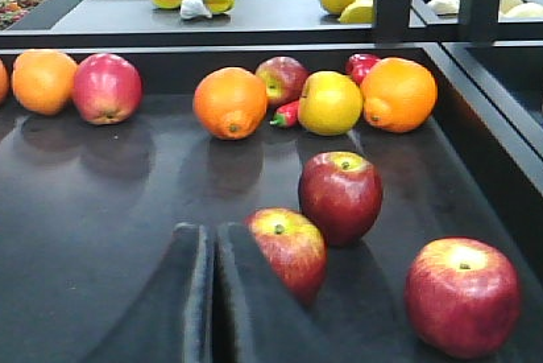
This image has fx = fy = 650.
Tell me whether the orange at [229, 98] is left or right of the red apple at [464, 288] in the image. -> Left
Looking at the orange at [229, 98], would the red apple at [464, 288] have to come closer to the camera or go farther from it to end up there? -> Farther
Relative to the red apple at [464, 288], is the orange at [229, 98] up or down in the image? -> Up
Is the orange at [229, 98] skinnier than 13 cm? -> Yes
